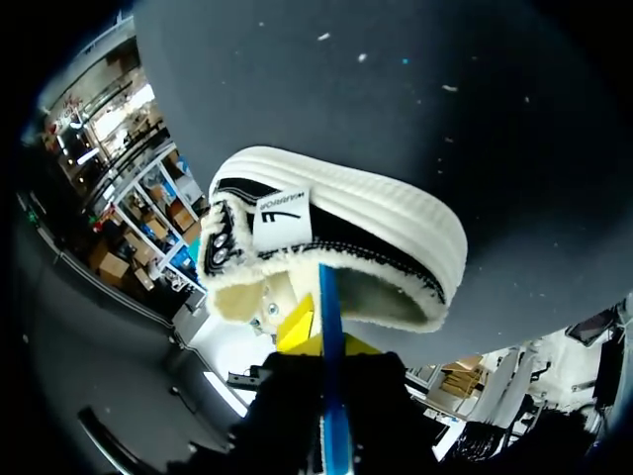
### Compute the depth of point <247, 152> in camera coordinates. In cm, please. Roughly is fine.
16 centimeters

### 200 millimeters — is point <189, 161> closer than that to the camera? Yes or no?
No

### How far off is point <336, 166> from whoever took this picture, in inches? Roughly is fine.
5 inches

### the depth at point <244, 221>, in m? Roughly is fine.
0.13 meters

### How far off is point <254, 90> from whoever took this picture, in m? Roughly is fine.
0.10 meters

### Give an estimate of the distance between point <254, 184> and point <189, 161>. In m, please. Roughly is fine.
0.37 meters

